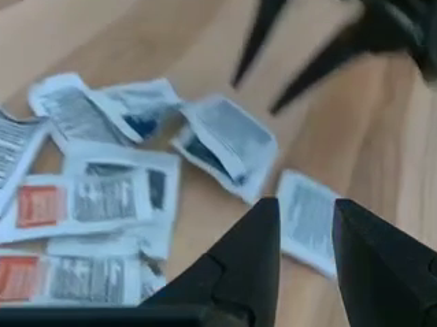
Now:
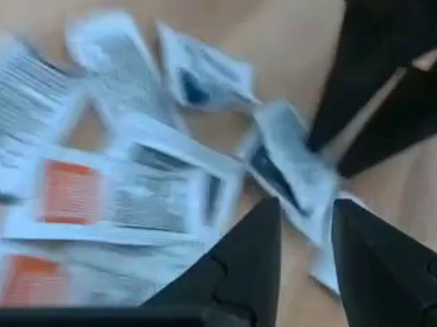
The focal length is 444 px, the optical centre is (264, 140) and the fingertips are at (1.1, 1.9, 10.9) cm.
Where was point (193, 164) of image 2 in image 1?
[135, 166]
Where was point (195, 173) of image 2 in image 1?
[138, 171]
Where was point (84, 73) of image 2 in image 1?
[39, 120]
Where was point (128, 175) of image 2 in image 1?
[85, 185]
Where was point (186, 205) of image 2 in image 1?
[134, 196]
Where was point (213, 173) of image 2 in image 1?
[154, 168]
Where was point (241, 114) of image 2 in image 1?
[176, 119]
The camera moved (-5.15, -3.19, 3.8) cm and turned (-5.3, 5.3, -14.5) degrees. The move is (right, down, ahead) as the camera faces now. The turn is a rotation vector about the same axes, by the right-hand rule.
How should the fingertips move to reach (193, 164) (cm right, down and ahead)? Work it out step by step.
Same point in image 1: (135, 166)
Lens distortion: small
With the camera's turn undone = (135, 166) rotated by (5.3, -5.3, 14.5) degrees = (92, 86)
Shift in x = 92 - 193 = -101 px
Pixels from centre = 92 - 264 = -172 px
Depth = (focal length * move right - pixels from centre * move ahead) / shift = (444 * (-5.15) - (-172) * 3.8) / (-101) = (-2286.6 - (-653.6)) / (-101) = -1633 / (-101) = 16.2 cm
Right of the camera = (x - centre x) * depth / focal length = (193 - 264) * 16.2 / 444 = -2.6 cm
Down from the camera = (y - centre y) * depth / focal length = (164 - 140) * 16.2 / 444 = 0.9 cm
Offset = (right, down, depth) - fingertips = (-2.6, 0.9, 16.2) - (1.1, 1.9, 10.9) = (-3.7, -1.0, 5.3) cm
Would closing now pinch that exact spot? no
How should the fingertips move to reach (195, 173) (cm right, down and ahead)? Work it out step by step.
Same point in image 1: (138, 171)
Lens distortion: small
With the camera's turn undone = (138, 171) rotated by (5.3, -5.3, 14.5) degrees = (94, 92)
Shift in x = 94 - 195 = -101 px
Pixels from centre = 94 - 264 = -170 px
Depth = (focal length * move right - pixels from centre * move ahead) / shift = (444 * (-5.15) - (-170) * 3.8) / (-101) = (-2286.6 - (-646)) / (-101) = -1640.6 / (-101) = 16.2 cm
Right of the camera = (x - centre x) * depth / focal length = (195 - 264) * 16.2 / 444 = -2.5 cm
Down from the camera = (y - centre y) * depth / focal length = (173 - 140) * 16.2 / 444 = 1.2 cm
Offset = (right, down, depth) - fingertips = (-2.5, 1.2, 16.2) - (1.1, 1.9, 10.9) = (-3.6, -0.7, 5.3) cm
Would closing now pinch that exact spot? no
